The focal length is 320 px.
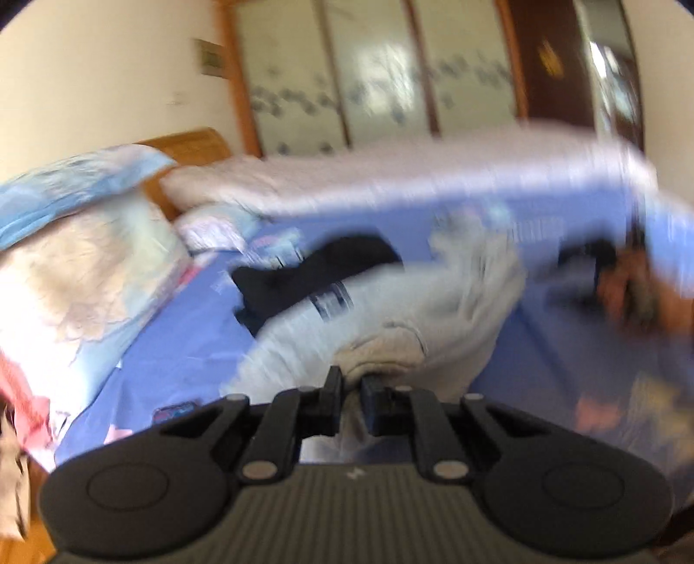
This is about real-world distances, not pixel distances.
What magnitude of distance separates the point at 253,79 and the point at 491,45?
172.7cm

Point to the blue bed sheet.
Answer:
(174,339)

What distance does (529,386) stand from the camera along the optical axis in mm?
325

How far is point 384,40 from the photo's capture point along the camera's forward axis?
1.691m

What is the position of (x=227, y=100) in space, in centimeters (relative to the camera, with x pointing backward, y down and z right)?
(-180.4, -136.6, -89.1)

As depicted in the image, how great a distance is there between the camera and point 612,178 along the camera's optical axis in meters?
0.791

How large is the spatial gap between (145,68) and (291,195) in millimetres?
1060

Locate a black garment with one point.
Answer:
(304, 273)

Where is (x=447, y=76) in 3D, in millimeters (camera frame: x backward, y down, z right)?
(-1753, -1504, 632)

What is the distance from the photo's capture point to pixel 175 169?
1.134 metres

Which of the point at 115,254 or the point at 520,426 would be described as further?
the point at 115,254

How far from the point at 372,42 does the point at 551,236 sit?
1.973 meters

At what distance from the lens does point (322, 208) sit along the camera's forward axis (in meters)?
0.990

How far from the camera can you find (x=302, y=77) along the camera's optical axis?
189.4cm

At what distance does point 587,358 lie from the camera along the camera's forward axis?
0.331 m

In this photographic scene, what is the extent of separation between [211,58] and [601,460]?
95.17 inches

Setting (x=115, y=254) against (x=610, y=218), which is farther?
(x=610, y=218)

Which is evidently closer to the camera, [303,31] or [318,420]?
[318,420]

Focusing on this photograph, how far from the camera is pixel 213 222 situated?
89.5 cm
